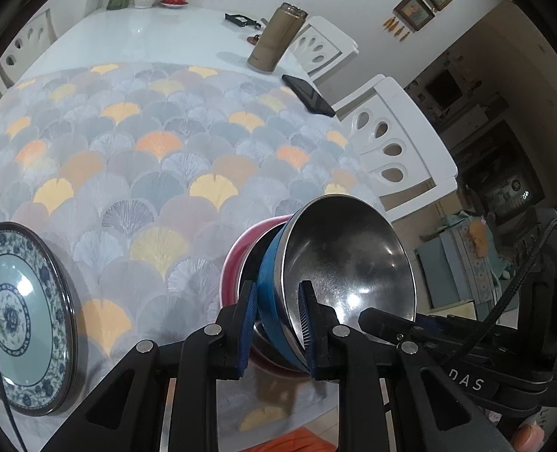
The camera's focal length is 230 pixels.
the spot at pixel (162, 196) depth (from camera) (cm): 21.2
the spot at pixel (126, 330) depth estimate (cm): 14.6
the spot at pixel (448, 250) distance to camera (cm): 142.8
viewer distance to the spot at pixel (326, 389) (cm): 20.9
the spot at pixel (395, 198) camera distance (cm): 45.8
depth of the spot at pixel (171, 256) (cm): 19.4
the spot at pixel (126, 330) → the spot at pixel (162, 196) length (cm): 13.7
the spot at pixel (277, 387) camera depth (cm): 18.6
